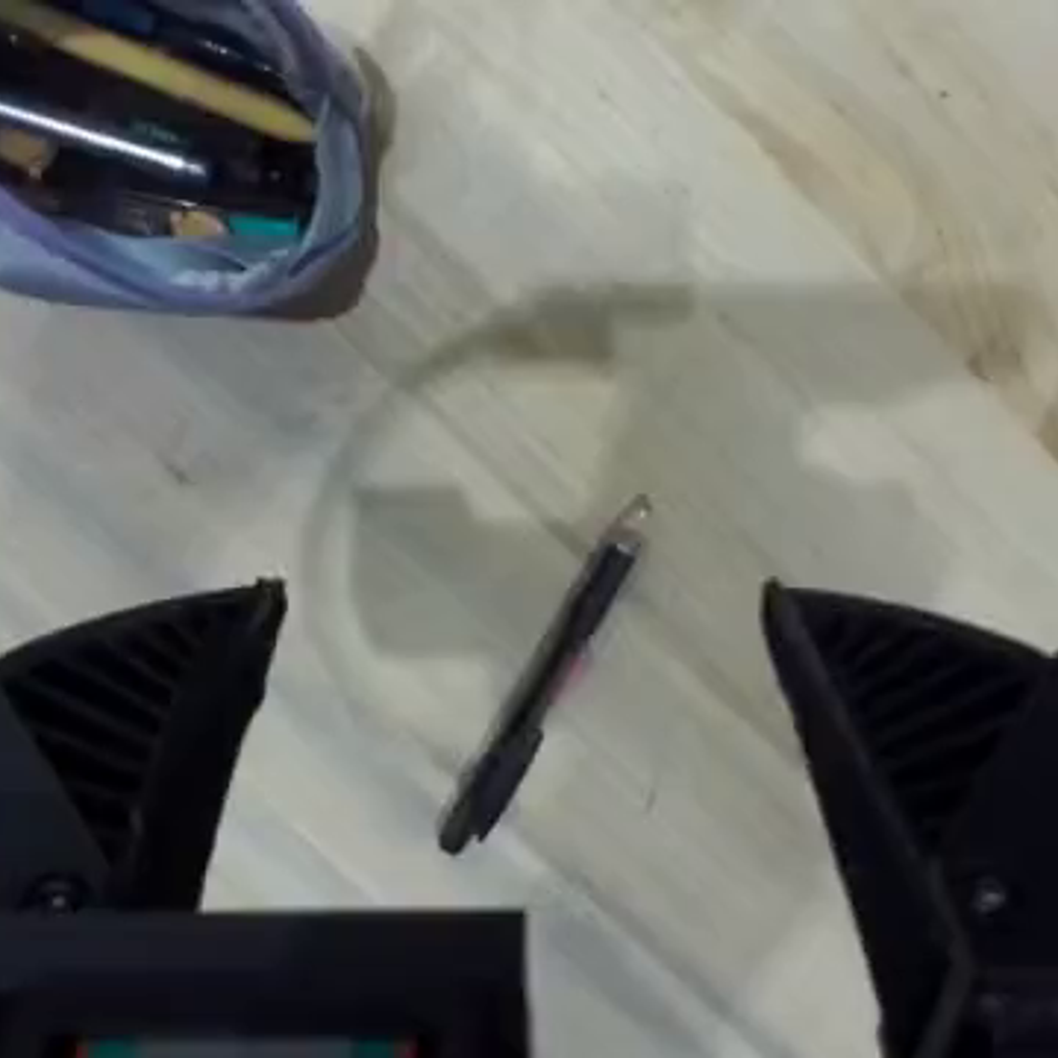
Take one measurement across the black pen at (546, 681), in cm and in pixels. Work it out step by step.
Physical span ≈ 14.7 cm
Endpoints: (450, 854), (648, 500)
Span in the image = √((648 − 450)² + (854 − 500)²) = 406 px
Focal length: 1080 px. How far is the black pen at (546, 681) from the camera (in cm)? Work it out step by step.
Depth = focal length × physical span / span in the image = 1080 × 14.7 / 406 = 39.1 cm
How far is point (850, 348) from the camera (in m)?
0.354
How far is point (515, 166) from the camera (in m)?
0.346
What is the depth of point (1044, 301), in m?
0.349
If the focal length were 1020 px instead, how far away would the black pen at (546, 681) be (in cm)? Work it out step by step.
Depth = focal length × physical span / span in the image = 1020 × 14.7 / 406 = 36.9 cm
